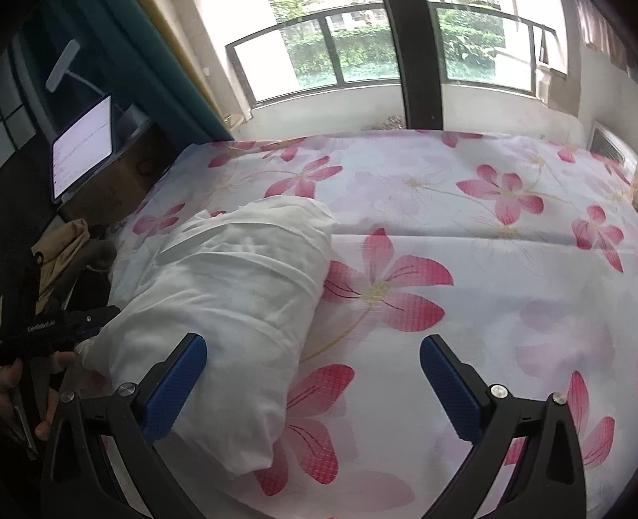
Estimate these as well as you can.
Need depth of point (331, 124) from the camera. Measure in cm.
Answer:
about 173 cm
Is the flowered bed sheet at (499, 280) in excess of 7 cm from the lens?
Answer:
yes
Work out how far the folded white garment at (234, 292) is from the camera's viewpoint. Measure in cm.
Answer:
about 14 cm
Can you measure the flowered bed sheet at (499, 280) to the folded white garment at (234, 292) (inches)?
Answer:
about 8 in
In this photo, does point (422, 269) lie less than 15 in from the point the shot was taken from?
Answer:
yes
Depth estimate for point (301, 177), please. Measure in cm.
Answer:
about 33 cm
